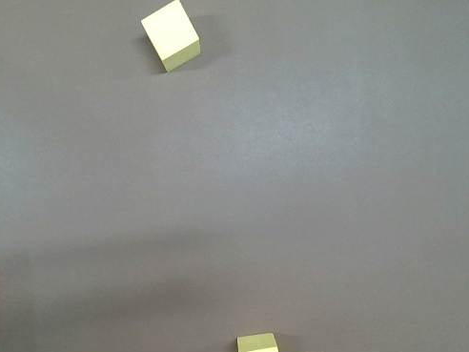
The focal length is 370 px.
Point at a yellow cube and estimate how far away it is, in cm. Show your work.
Location: (169, 29)
Edges: (154, 45), (192, 25)
Size in pixels = √((192 − 154)² + (45 − 25)²) = 43 px
Physical size ≈ 6.0 cm
Distance from the camera = focal length × physical size ÷ size in pixels = 370 × 6.0 ÷ 43 = 51.6 cm
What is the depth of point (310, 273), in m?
0.622
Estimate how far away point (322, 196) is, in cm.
60.3
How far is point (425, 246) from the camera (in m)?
0.615
